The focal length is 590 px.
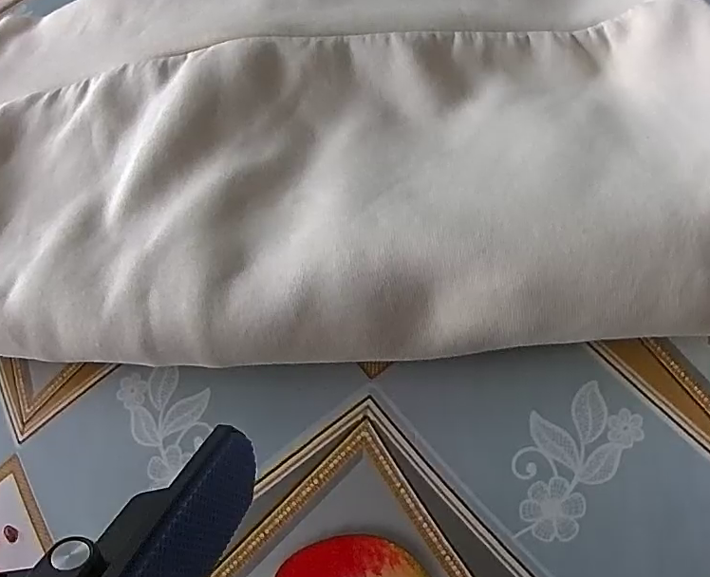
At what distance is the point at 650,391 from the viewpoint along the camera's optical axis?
0.619 feet

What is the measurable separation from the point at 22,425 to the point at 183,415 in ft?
0.265

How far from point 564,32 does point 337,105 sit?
121 millimetres

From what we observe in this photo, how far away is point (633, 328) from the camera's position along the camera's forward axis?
175 mm

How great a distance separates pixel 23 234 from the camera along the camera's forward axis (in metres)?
0.241

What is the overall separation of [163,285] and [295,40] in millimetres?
133

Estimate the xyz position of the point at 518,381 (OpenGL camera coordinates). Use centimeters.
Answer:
(5.8, -3.4, -20.1)

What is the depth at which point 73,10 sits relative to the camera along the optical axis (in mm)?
329

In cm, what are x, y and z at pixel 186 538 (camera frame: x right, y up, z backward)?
(-2.9, -4.0, -8.6)

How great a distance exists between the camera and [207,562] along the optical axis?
0.298 ft

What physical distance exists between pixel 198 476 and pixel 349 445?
0.358ft

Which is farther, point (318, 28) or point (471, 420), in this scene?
point (318, 28)

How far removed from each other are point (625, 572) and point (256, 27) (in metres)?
0.281

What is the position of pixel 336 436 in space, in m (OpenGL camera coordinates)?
(-0.008, -0.051, -0.200)

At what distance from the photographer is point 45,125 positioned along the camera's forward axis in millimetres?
279

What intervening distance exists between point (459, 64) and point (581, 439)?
0.575 feet

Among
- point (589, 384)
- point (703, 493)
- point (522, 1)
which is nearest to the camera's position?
point (703, 493)

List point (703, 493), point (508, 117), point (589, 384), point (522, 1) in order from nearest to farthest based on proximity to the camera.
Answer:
point (703, 493) → point (589, 384) → point (508, 117) → point (522, 1)

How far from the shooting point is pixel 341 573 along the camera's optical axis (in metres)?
0.174

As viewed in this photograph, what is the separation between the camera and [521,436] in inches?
7.49

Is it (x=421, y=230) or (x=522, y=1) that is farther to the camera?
(x=522, y=1)

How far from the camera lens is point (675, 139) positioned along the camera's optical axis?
0.201 metres

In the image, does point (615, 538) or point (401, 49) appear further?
point (401, 49)
